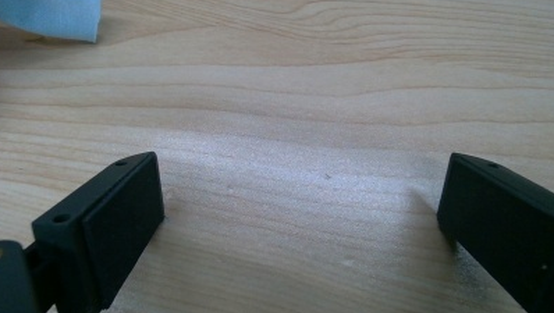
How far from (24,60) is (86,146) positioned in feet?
0.180

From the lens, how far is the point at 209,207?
0.097m

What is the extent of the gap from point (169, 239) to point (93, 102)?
6.3cm

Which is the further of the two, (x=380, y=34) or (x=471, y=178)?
(x=380, y=34)

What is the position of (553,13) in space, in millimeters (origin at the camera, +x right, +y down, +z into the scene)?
(126, -65, 138)

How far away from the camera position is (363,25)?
0.133m

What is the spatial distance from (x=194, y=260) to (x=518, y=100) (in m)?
0.132

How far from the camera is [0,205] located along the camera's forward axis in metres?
0.097

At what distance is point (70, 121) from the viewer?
0.363ft

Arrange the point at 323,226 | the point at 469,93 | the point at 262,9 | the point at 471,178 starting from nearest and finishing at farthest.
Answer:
the point at 471,178 < the point at 323,226 < the point at 469,93 < the point at 262,9

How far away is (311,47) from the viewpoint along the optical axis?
0.127 m

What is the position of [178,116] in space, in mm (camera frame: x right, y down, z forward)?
(-36, -15, 112)

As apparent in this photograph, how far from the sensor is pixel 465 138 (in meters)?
0.109

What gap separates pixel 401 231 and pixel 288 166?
0.041m

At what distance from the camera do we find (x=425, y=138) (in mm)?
108

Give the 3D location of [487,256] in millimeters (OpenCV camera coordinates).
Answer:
(48, 23, 69)

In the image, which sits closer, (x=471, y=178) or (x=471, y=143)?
(x=471, y=178)

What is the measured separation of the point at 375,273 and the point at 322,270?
15 mm

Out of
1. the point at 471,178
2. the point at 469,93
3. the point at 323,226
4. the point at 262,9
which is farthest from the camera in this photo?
the point at 262,9

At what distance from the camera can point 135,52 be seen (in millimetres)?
126

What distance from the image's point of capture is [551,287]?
57mm

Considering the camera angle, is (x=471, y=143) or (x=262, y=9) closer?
(x=471, y=143)

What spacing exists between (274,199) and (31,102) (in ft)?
0.332
